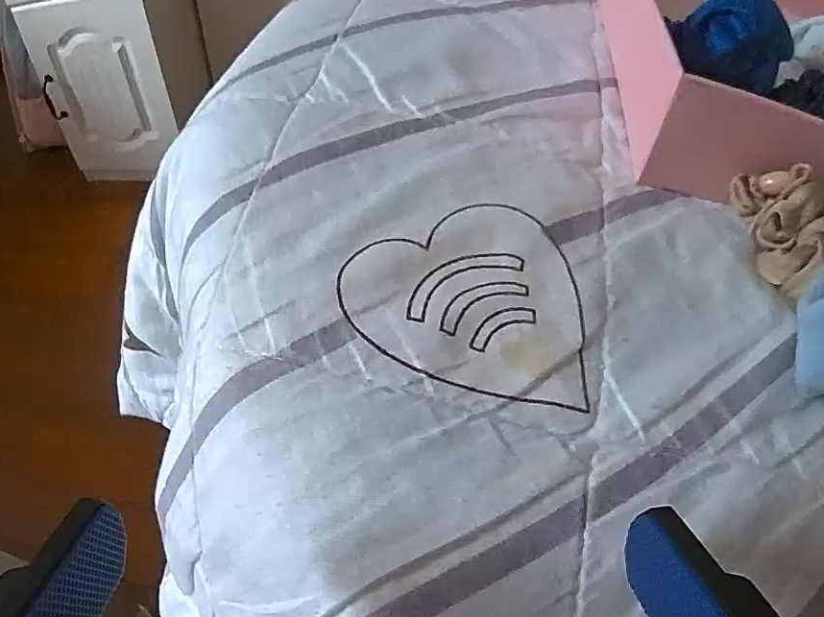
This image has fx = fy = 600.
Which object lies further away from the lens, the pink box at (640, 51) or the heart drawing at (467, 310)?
pink box

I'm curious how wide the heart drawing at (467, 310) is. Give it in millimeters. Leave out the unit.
70

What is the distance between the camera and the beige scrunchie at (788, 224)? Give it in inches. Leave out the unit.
6

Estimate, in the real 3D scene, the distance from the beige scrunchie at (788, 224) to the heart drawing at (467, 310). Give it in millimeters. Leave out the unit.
107

